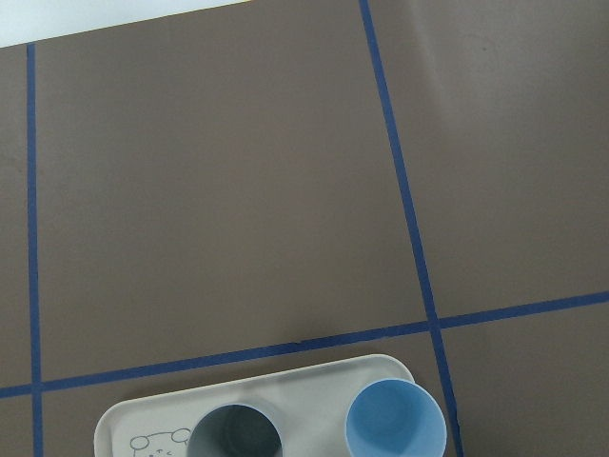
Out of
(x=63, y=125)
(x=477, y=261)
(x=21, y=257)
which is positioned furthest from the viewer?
(x=63, y=125)

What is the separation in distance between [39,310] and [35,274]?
39mm

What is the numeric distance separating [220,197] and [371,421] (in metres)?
0.27

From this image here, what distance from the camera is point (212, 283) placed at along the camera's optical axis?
0.46 meters

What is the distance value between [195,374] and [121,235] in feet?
0.55

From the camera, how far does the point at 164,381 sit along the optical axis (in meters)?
0.44

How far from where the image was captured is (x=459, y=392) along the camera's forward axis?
418 millimetres

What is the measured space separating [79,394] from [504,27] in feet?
1.96

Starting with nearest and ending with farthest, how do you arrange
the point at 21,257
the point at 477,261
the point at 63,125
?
the point at 477,261
the point at 21,257
the point at 63,125

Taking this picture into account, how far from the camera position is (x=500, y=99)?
477 millimetres

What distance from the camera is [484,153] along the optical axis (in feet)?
1.53

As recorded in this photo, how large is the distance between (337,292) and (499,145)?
231 mm

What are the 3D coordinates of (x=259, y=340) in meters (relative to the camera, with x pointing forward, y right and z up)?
(0.440, -0.045, -0.109)

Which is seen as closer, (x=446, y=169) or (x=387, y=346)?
(x=387, y=346)

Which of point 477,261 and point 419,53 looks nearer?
point 477,261

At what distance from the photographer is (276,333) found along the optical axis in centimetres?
44.0

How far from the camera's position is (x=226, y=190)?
475 mm

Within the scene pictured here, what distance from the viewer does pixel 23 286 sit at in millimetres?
467

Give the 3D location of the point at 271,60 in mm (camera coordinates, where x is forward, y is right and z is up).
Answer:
(505, -38, 195)

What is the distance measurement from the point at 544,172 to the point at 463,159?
0.271 feet

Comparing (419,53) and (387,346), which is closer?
(387,346)

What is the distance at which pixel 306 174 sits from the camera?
47.3 cm

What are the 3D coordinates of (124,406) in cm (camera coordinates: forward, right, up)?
(42.8, -17.5, -16.9)
